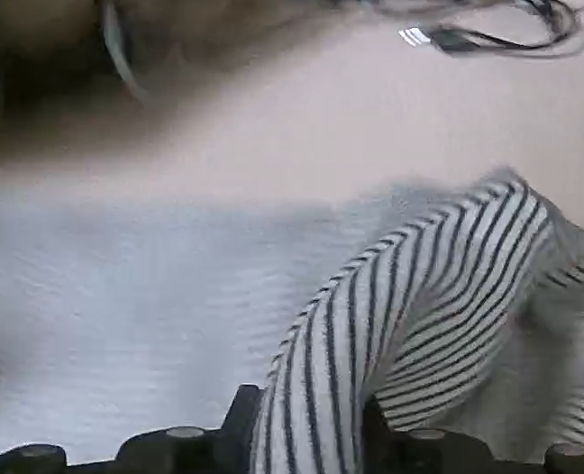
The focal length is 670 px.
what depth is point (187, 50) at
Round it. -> 45cm
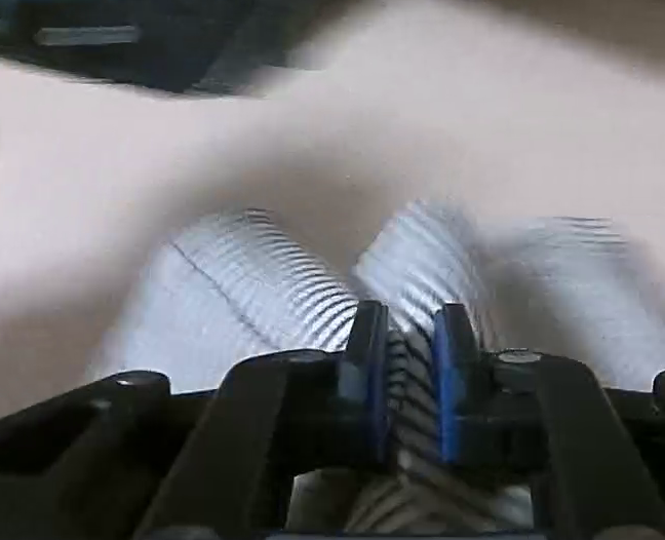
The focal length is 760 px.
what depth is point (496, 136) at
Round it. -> 34cm
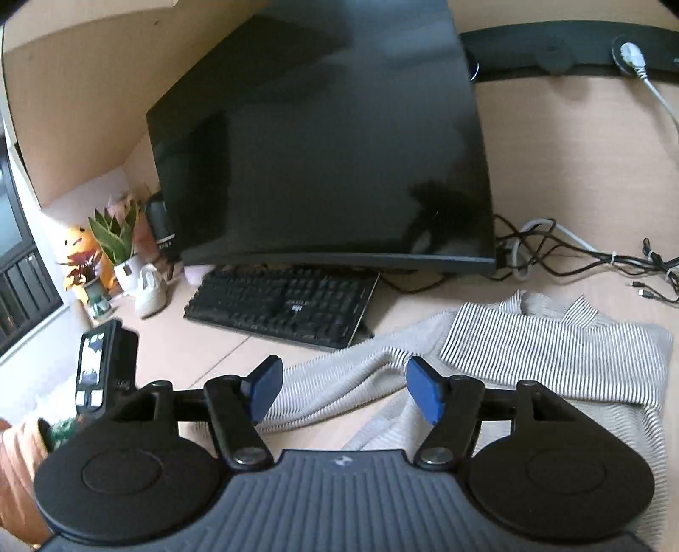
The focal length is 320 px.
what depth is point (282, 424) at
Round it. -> 29cm
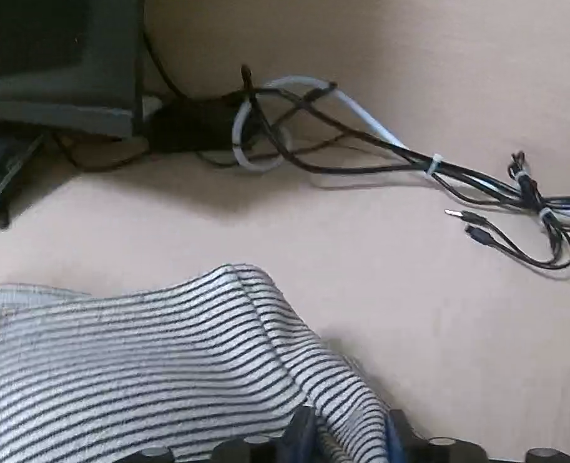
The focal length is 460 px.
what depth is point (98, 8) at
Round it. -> 25cm
